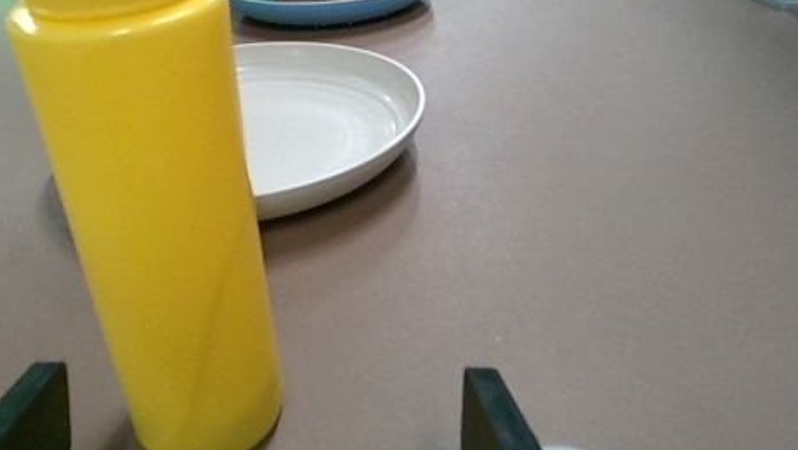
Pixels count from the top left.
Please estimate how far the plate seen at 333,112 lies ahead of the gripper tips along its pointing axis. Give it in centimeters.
23.4 centimeters
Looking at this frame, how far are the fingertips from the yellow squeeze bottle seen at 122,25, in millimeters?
93 millimeters
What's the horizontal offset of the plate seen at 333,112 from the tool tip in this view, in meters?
Right 0.023 meters
